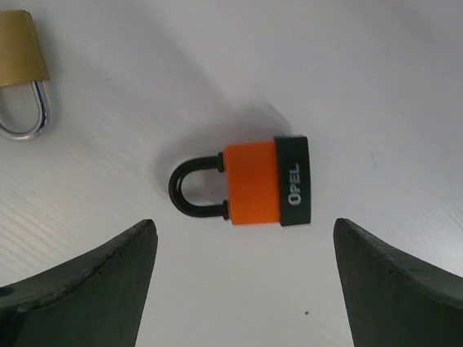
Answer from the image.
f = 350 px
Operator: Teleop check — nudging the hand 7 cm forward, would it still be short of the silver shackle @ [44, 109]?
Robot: Nope
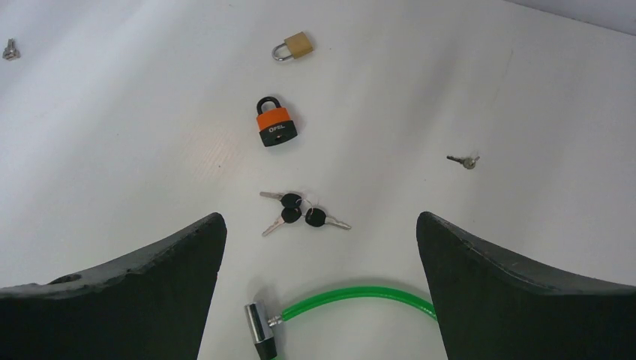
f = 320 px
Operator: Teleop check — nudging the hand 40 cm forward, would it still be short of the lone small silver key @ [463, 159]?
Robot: Nope
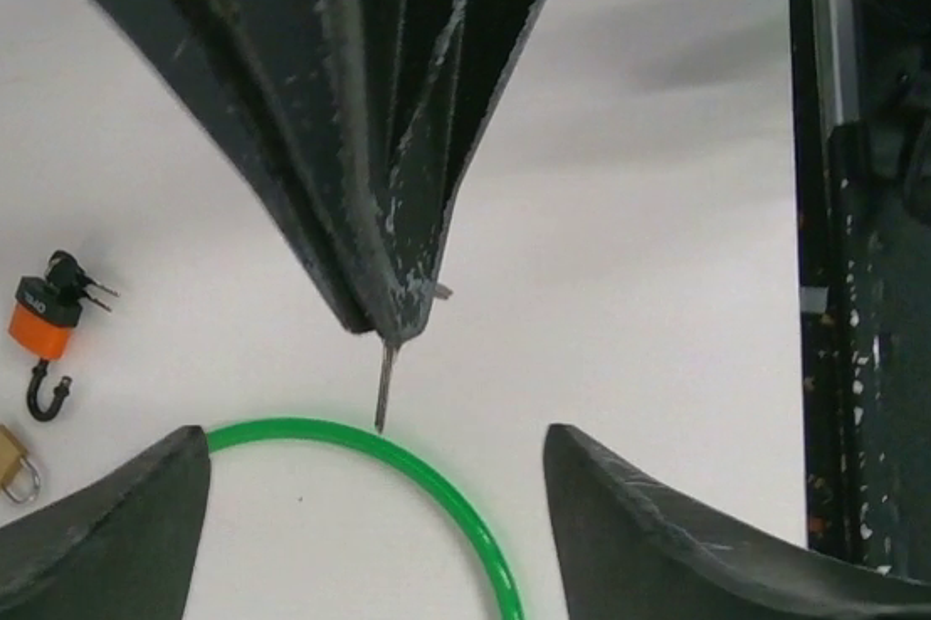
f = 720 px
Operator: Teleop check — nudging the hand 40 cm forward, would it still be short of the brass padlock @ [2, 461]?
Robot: Nope
